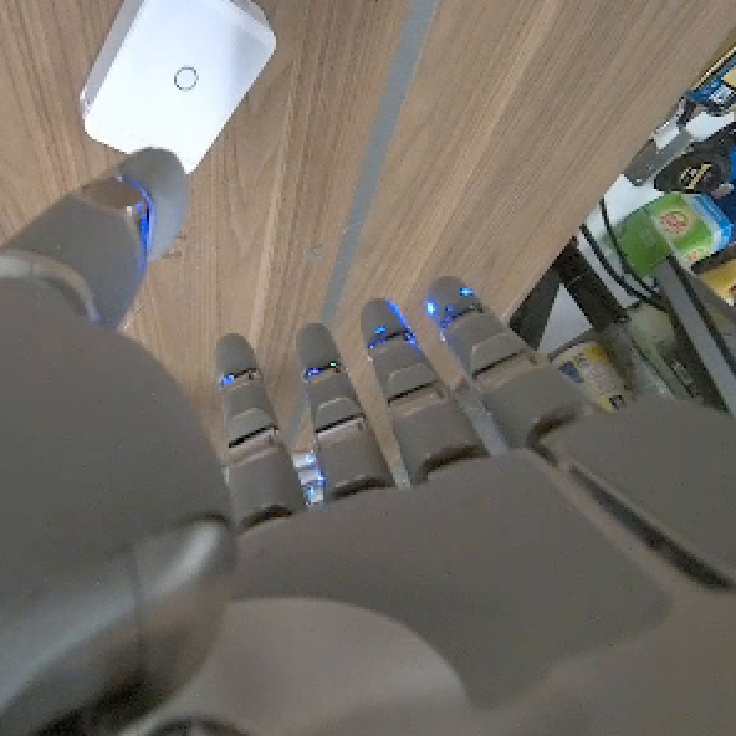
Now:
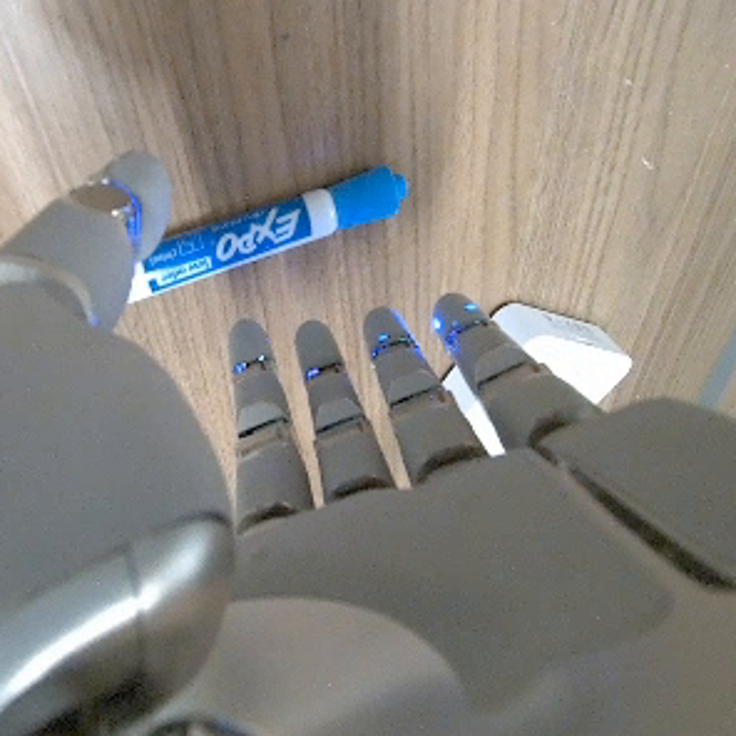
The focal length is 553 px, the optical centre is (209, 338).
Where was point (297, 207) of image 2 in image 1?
out of view
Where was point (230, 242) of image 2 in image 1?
out of view
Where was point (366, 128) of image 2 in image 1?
out of view
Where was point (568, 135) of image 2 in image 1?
out of view
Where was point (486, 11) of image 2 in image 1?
out of view
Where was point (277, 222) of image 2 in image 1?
out of view
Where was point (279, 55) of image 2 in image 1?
out of view
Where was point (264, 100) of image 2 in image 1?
out of view
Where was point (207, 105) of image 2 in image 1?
out of view
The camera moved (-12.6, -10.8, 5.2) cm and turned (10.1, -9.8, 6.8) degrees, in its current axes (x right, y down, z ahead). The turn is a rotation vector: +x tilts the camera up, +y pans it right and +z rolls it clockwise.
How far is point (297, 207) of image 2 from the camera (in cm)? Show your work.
Same point in image 1: out of view, so can't triangulate
Depth ≈ 20.6 cm
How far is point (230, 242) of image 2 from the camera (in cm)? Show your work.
Same point in image 1: out of view, so can't triangulate
Depth ≈ 20.5 cm
